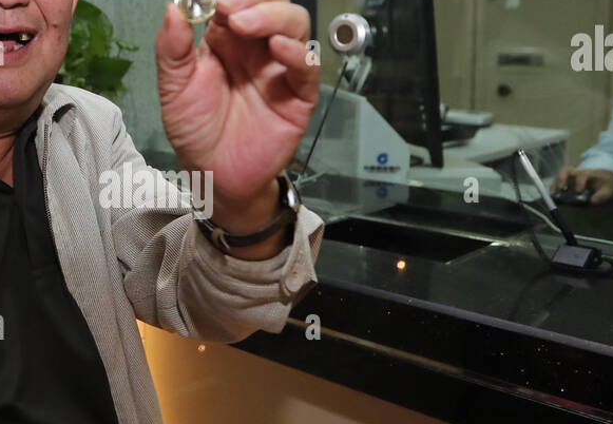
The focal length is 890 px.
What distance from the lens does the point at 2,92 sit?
1.28 metres

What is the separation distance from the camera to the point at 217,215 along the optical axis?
1.27m

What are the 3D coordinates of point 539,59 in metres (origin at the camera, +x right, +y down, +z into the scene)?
(0.79, -0.53, 3.30)

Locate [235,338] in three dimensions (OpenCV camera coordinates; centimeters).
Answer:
(-12, 21, 148)

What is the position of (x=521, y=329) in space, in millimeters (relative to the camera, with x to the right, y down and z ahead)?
(354, 199, 1576)

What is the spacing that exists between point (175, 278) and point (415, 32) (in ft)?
3.95

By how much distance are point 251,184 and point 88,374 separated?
1.46ft

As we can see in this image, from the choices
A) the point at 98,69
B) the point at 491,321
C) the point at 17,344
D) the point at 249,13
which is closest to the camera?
the point at 249,13

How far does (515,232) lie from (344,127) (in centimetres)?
56

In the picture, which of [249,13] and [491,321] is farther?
[491,321]

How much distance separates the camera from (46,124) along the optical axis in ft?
4.74

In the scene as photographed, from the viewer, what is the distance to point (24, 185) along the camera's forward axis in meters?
1.41

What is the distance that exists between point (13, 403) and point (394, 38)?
1535 mm

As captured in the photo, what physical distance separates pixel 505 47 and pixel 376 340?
6.45 ft

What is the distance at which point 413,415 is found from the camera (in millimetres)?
1808

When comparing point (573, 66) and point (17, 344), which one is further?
point (573, 66)

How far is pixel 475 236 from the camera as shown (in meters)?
2.36

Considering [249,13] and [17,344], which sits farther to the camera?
[17,344]

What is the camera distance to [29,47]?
4.30 feet

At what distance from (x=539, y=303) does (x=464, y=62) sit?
76.9 inches

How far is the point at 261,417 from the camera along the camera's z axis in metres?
2.10

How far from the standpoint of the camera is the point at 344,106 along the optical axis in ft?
8.48

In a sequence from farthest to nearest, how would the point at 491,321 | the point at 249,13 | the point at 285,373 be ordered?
the point at 285,373, the point at 491,321, the point at 249,13
